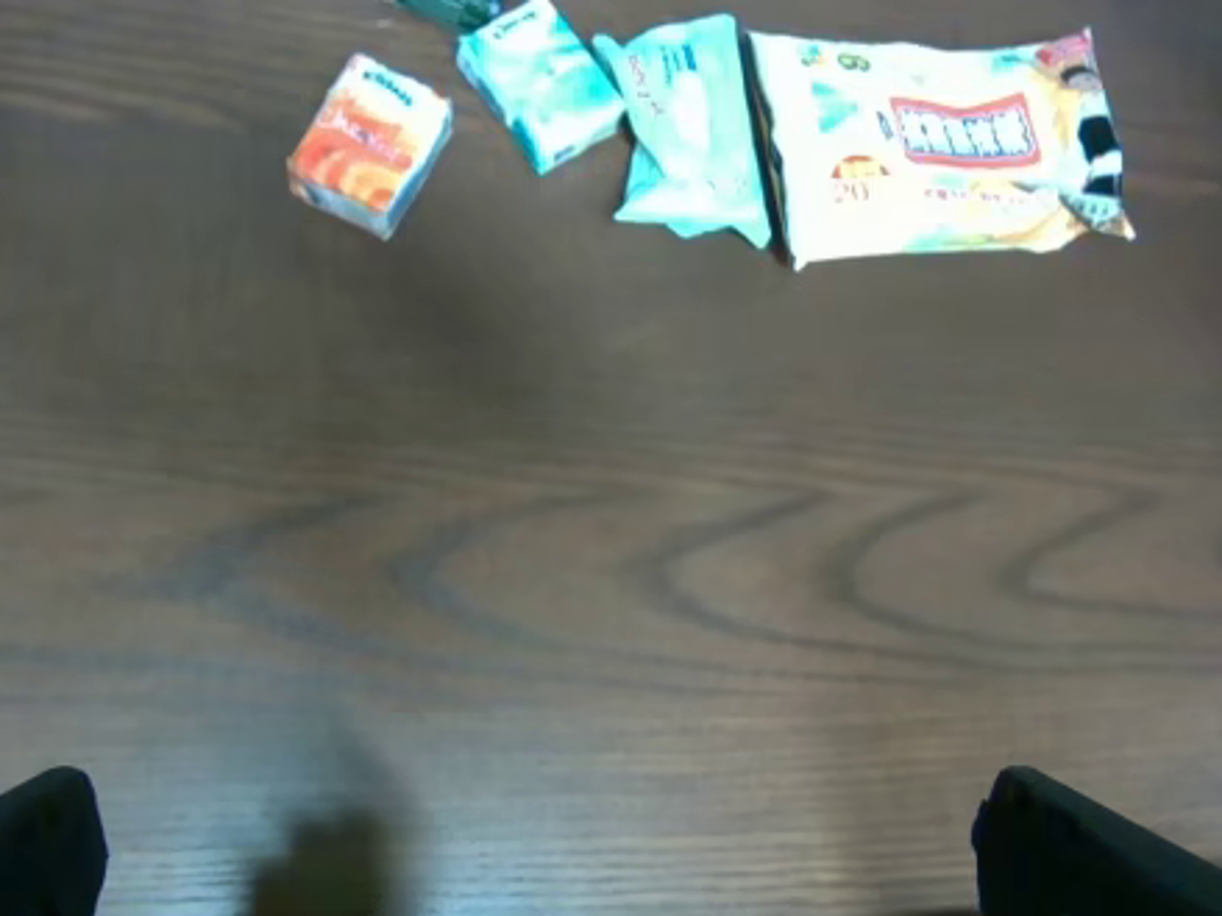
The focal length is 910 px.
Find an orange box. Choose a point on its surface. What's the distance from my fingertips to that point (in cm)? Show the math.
Where the fingertips would meet: at (521, 822), depth ≈ 9.5 cm
Orange box: at (377, 135), depth ≈ 41.6 cm
Forward = object depth - fingertip depth = 41.6 - 9.5 = 32.1 cm
Right of the fingertips ≈ -7.0 cm
Down from the fingertips ≈ -20.3 cm
Straight-line distance = sqrt(forward^2 + right^2 + down^2) = sqrt(32.1^2 + (-7.0)^2 + (-20.3)^2) = 38.6 cm
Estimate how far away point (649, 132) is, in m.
0.439
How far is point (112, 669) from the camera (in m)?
0.375
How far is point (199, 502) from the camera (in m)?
0.395
